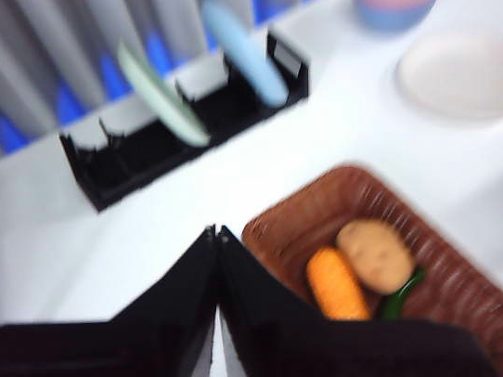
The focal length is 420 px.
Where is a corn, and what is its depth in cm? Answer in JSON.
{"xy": [335, 284], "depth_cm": 46.7}
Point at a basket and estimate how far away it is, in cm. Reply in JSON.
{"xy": [307, 199], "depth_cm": 54.8}
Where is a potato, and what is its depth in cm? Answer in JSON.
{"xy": [374, 253], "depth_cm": 46.9}
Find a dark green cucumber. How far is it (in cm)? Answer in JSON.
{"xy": [402, 292], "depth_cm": 47.4}
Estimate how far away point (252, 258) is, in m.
0.106
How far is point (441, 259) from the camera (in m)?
0.473
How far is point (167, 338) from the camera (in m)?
0.063
